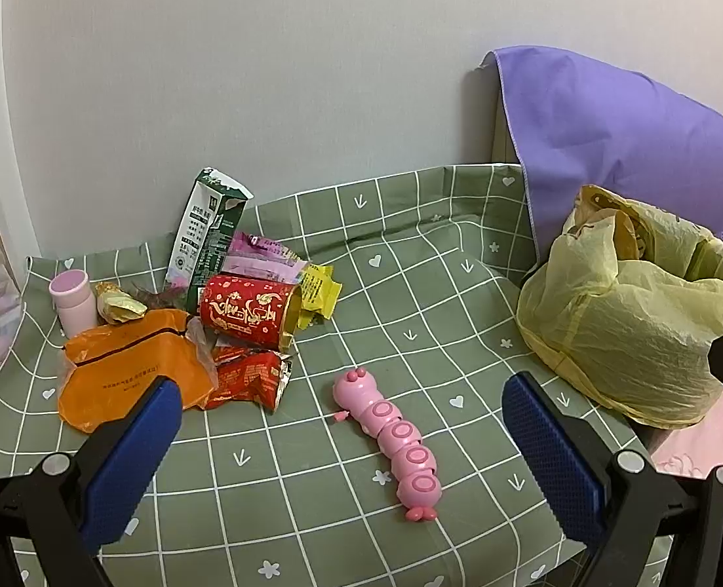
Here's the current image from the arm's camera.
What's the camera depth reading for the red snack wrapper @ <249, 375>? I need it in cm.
31.9 centimetres
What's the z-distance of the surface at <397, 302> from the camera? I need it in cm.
45.0 centimetres
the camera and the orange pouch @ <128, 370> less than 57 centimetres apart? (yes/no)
yes
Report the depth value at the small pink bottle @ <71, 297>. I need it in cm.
34.2 centimetres
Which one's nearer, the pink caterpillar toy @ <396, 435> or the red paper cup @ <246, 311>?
the pink caterpillar toy
